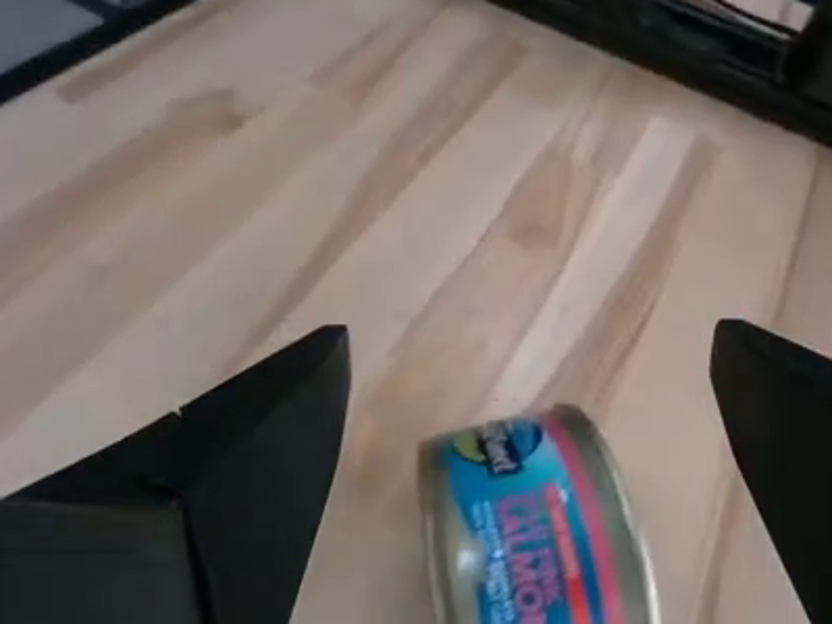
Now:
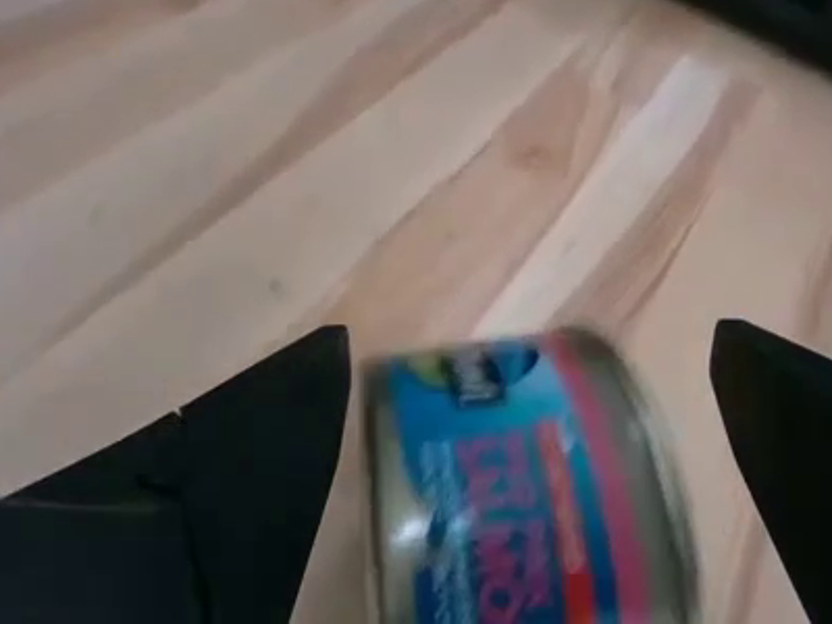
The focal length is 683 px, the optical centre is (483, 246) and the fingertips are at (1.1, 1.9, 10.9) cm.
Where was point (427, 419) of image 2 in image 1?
[473, 484]
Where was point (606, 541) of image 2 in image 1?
[594, 566]
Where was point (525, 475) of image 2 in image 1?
[538, 520]
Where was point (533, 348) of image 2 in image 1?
[538, 426]
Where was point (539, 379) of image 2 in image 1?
[544, 451]
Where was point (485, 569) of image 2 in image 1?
[517, 587]
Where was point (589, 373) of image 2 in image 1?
[576, 443]
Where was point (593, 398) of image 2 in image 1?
[580, 463]
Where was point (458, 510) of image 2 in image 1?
[498, 546]
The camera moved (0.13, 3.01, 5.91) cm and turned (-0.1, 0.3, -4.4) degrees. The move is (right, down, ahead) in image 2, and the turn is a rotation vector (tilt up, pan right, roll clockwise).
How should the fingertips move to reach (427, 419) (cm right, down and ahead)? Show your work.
In image 1: (473, 484)
Lens distortion: small
Without the rotation = (473, 484) rotated by (0.1, -0.3, 4.4) degrees = (451, 481)
Shift in y = 481 - 419 = 62 px
Pixels from centre = 481 - 246 = 235 px
Depth = (focal length * move down - pixels from centre * move ahead) / shift = (683 * 3.01 - 235 * 5.91) / 62 = (2055.83 - 1388.85) / 62 = 666.98 / 62 = 10.8 cm
Right of the camera = (x - centre x) * depth / focal length = (427 - 483) * 10.8 / 683 = -0.9 cm
Down from the camera = (y - centre y) * depth / focal length = (419 - 246) * 10.8 / 683 = 2.7 cm
Offset = (right, down, depth) - fingertips = (-0.9, 2.7, 10.8) - (1.1, 1.9, 10.9) = (-2.0, 0.8, -0.1) cm
Would the fingertips close on that exact spot? yes
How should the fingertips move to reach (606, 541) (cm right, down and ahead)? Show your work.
In image 1: (594, 566)
Lens distortion: small
Without the rotation = (594, 566) rotated by (0.1, -0.3, 4.4) degrees = (565, 572)
Shift in x = 565 - 606 = -41 px
Pixels from centre = 565 - 483 = 82 px
Depth = (focal length * move right - pixels from centre * move ahead) / shift = (683 * 0.13 - 82 * 5.91) / (-41) = (88.79 - 484.62) / (-41) = -395.83 / (-41) = 9.7 cm
Right of the camera = (x - centre x) * depth / focal length = (606 - 483) * 9.7 / 683 = 1.7 cm
Down from the camera = (y - centre y) * depth / focal length = (541 - 246) * 9.7 / 683 = 4.2 cm
Offset = (right, down, depth) - fingertips = (1.7, 4.2, 9.7) - (1.1, 1.9, 10.9) = (0.6, 2.3, -1.2) cm
Would the fingertips close on that exact spot? maybe
